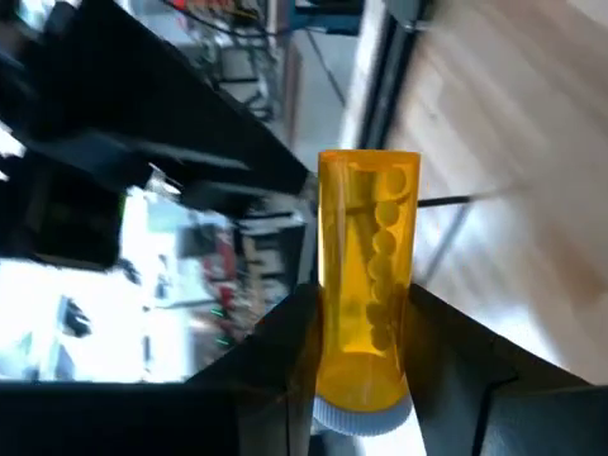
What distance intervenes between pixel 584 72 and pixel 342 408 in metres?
0.312

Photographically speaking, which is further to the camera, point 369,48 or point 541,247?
point 369,48

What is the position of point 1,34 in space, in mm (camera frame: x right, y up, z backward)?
(-106, 68, -150)

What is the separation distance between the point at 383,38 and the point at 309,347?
1.883 ft

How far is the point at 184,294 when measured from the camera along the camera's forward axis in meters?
4.515

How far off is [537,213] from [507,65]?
0.448ft

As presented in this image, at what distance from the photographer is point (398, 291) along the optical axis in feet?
0.310

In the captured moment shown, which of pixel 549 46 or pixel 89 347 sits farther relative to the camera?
pixel 89 347

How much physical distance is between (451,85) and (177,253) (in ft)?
14.636

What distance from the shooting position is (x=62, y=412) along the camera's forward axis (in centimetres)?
3.5

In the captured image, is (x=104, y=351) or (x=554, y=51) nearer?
(x=554, y=51)

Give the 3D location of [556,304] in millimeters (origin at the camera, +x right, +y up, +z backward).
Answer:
(213, -65, -332)

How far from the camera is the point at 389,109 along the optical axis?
0.592m

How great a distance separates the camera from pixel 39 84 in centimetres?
15.7

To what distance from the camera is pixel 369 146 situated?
2.193 feet

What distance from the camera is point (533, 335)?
0.363 meters

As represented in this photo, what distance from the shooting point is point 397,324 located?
3.71 inches
